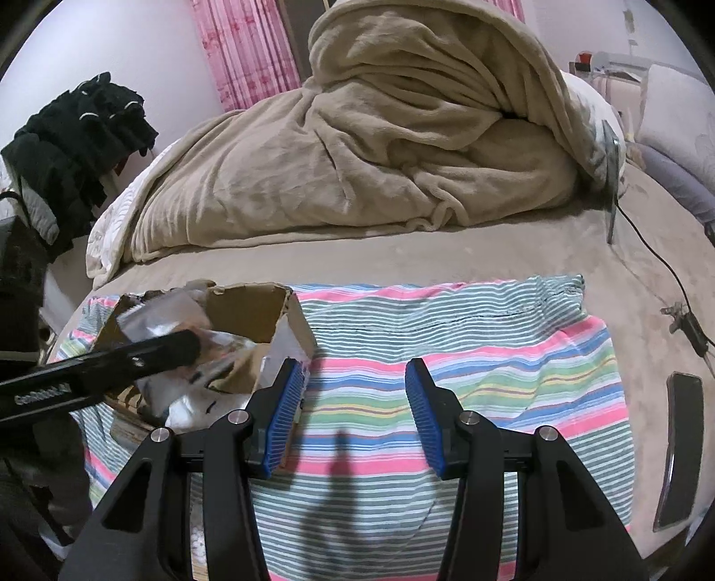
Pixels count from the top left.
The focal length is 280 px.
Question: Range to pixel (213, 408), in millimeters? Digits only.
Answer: 152

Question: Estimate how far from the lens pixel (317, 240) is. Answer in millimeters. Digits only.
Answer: 417

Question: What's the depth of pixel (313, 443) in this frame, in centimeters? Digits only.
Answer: 16.7

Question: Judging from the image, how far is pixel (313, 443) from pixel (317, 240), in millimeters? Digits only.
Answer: 311

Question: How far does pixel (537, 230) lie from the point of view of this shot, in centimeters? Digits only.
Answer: 34.1

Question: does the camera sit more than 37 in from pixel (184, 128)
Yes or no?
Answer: yes

